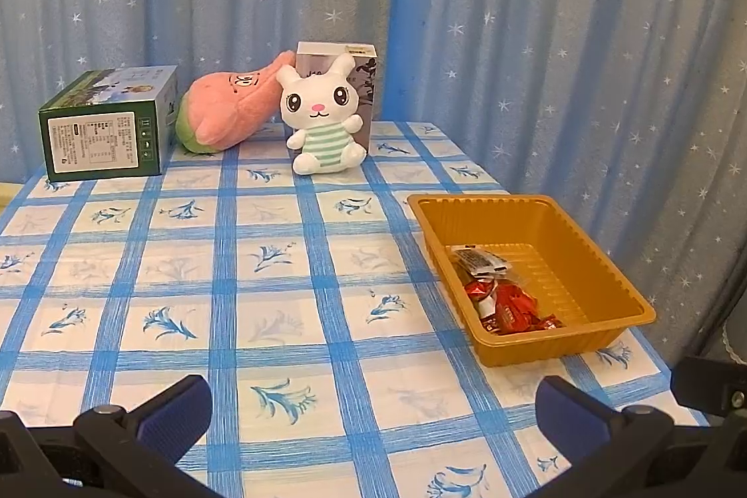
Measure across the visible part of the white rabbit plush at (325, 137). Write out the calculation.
True span ~ 16.0 cm
Opposite edges: (316, 74), (331, 172)
Apparent span = sqrt((331 - 316)**2 + (172 - 74)**2) = 99 px
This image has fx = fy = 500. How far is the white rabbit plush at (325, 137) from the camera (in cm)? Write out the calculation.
Depth = focal length * true span / apparent span = 500 * 16.0 / 99 = 80.8 cm
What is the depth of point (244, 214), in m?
0.678
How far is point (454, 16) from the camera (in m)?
0.959
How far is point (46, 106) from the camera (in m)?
0.653
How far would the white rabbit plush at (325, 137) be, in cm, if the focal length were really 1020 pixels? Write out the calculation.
Depth = focal length * true span / apparent span = 1020 * 16.0 / 99 = 164.8 cm
